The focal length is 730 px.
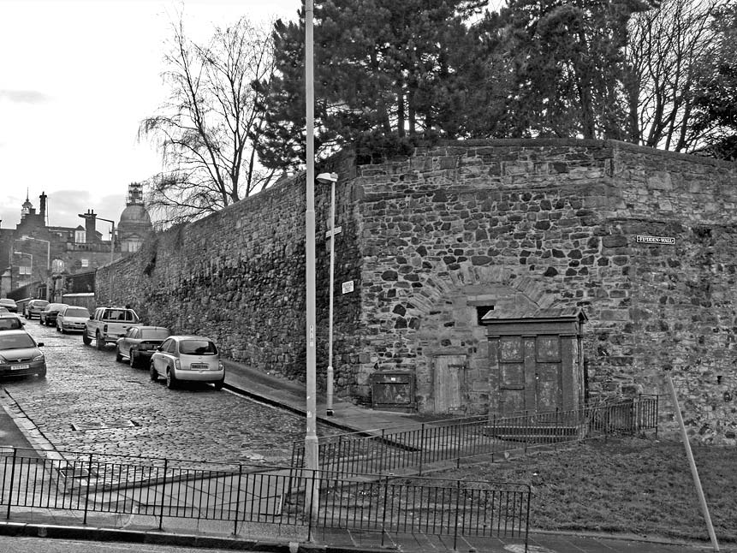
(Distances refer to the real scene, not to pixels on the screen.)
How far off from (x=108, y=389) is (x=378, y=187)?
9.32 metres

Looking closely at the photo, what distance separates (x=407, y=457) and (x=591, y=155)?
9.47 m

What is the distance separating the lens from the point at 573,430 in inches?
549

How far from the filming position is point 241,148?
122 ft

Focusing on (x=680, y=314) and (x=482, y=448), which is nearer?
(x=482, y=448)

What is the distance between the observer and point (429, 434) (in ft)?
49.2

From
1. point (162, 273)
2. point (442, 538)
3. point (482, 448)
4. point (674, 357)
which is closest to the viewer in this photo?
point (442, 538)

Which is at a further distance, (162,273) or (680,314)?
(162,273)

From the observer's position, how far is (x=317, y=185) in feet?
71.2

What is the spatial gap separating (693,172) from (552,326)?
710cm

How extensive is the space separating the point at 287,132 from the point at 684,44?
47.7ft

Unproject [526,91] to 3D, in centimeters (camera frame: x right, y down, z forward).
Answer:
(535, -630, 2490)

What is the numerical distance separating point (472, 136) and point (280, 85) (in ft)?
20.5

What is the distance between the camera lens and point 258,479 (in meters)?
11.9

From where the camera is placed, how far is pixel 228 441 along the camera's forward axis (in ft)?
47.0

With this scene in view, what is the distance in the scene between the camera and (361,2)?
2003cm

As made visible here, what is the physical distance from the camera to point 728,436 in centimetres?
1806

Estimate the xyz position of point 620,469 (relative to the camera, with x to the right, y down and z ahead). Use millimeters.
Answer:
(4238, 3252, 12384)

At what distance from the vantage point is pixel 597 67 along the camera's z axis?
24123 mm

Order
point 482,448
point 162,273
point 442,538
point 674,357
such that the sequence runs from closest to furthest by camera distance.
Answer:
point 442,538 < point 482,448 < point 674,357 < point 162,273

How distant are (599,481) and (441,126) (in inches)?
457

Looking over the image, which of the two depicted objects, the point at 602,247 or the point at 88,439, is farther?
the point at 602,247

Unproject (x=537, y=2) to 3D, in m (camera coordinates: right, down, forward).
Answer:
(5.63, -9.12, 24.38)
